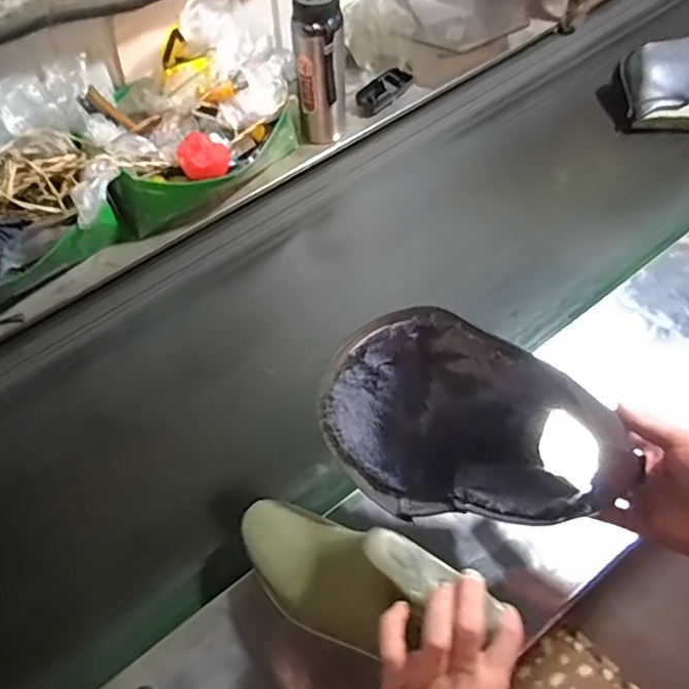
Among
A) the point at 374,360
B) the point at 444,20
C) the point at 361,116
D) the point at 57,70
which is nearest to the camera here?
the point at 374,360

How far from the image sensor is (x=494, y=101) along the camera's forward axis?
1121mm

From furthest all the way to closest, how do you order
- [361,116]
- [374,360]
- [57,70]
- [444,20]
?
1. [444,20]
2. [361,116]
3. [57,70]
4. [374,360]

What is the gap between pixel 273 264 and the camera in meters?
1.035

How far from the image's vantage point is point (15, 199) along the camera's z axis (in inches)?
28.77

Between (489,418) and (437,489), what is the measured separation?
83 millimetres

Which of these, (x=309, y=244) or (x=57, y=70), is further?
(x=309, y=244)

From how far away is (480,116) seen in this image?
1119 millimetres

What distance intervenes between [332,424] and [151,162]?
1.715ft

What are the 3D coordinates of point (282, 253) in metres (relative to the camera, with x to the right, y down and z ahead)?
(-0.113, -0.163, 1.044)

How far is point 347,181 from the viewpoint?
108.6 cm

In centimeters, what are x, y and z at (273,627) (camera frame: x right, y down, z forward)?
(-7.6, 30.3, 61.7)

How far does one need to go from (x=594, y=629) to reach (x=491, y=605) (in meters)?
1.048

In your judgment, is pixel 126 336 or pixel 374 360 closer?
pixel 374 360

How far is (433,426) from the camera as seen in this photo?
1.856ft

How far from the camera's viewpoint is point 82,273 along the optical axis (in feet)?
2.779

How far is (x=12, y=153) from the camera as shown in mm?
769

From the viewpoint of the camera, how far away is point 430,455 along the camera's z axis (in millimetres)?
562

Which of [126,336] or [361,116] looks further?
[361,116]

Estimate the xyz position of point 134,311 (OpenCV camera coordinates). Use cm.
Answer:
(-32.6, -5.1, 88.6)

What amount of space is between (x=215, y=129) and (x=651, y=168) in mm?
747

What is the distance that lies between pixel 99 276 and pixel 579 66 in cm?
94.2

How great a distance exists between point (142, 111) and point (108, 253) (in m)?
0.238
